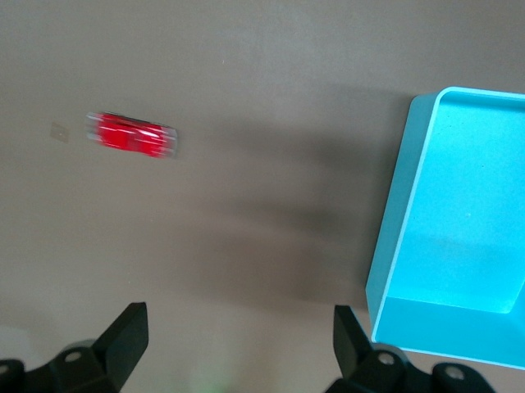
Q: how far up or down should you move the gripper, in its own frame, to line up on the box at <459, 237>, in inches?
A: 1.2 in down
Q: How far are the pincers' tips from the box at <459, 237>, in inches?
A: ~16.2 in
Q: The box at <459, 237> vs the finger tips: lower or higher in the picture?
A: higher
